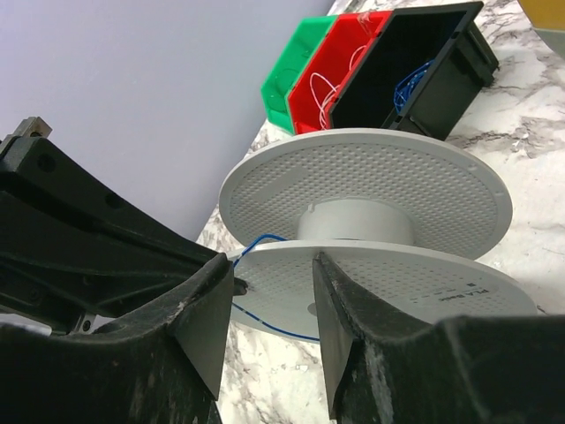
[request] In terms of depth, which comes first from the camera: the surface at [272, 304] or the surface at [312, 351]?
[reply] The surface at [272, 304]
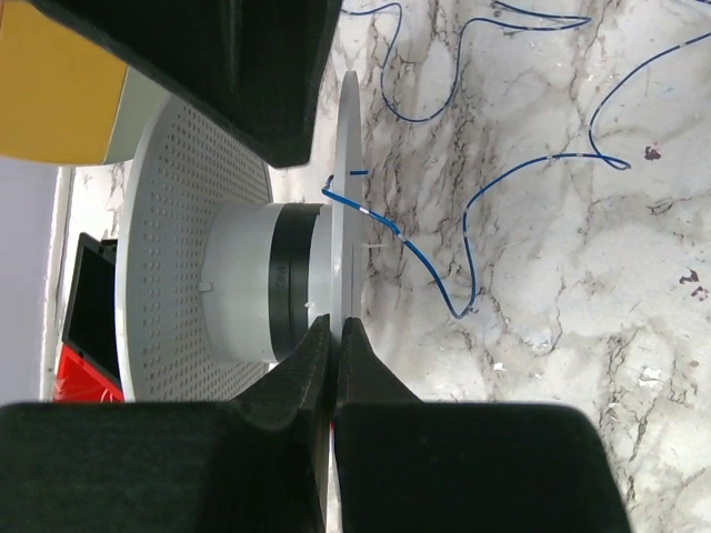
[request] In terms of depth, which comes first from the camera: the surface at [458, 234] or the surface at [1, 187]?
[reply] The surface at [458, 234]
